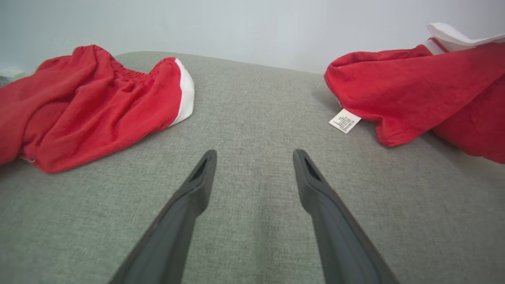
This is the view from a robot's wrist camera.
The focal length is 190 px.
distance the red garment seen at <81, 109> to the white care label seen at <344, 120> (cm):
27.2
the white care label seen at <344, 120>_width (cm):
2.4
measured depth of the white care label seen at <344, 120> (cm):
23.1
